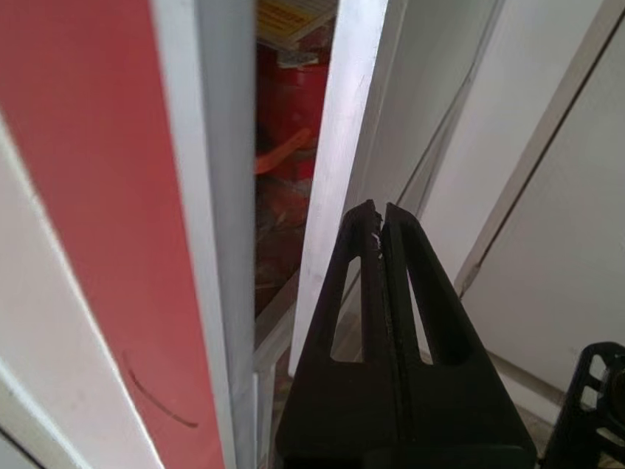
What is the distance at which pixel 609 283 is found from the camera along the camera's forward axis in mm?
1002

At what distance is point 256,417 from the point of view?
0.532m

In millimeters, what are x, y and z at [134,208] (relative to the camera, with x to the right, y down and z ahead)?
(-115, -17, 317)

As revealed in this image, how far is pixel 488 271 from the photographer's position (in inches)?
43.67

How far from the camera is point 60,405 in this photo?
1.650ft

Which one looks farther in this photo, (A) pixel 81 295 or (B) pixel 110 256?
(A) pixel 81 295

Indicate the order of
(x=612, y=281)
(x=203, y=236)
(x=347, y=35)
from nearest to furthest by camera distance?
(x=347, y=35) → (x=203, y=236) → (x=612, y=281)

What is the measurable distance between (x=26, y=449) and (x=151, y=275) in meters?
0.324

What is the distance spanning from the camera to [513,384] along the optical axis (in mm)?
1294

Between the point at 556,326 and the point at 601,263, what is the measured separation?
0.749 ft

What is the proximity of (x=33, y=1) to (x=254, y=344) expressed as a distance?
31.2cm

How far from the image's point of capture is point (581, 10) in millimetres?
716

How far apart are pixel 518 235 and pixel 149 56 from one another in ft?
3.140

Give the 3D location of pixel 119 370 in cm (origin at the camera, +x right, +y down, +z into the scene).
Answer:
(-22.2, 15.7, 56.2)

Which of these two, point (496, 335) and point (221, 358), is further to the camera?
point (496, 335)

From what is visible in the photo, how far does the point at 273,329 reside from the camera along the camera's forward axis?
477 mm

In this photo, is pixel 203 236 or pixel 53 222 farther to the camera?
pixel 53 222

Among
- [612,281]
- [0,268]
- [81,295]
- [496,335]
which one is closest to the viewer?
[0,268]

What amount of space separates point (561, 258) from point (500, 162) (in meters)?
0.277

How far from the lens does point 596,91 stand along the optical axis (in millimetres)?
776

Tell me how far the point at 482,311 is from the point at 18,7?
115.9 cm

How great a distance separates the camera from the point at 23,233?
38.2 cm

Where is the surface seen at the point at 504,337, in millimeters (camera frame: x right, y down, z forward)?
(506, 269, 1230)
